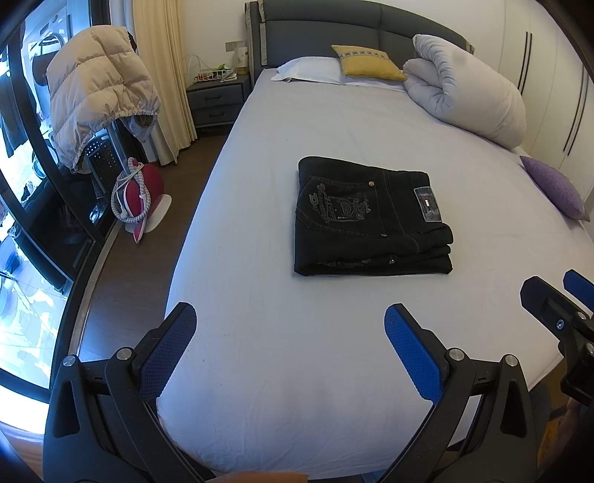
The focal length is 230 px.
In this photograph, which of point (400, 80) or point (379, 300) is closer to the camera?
point (379, 300)

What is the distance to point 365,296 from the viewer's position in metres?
0.267

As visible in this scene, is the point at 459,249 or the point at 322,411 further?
the point at 459,249

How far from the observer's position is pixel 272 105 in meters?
0.717

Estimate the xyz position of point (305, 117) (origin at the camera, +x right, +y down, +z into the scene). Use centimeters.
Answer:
(4.3, -37.5, 63.0)

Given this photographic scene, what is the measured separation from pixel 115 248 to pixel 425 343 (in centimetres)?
167.6

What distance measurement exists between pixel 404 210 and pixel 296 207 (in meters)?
0.175

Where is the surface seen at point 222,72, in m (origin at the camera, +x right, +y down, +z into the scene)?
(-0.608, -1.478, 1.548)

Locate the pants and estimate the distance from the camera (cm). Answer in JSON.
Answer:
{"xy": [371, 219], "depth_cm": 32.6}

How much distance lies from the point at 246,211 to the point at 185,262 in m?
0.125

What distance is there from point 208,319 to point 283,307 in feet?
0.295

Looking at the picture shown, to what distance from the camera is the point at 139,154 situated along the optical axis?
4.884 ft

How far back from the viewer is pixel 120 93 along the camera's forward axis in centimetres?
60.7

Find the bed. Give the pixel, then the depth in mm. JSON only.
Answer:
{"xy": [260, 334], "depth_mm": 239}

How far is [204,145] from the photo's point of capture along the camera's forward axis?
193.8cm

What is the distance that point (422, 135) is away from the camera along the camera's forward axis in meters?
0.599

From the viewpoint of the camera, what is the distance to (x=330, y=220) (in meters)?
0.326

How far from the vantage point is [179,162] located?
1778 millimetres

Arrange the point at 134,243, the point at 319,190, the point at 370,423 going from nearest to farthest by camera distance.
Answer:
the point at 370,423, the point at 319,190, the point at 134,243
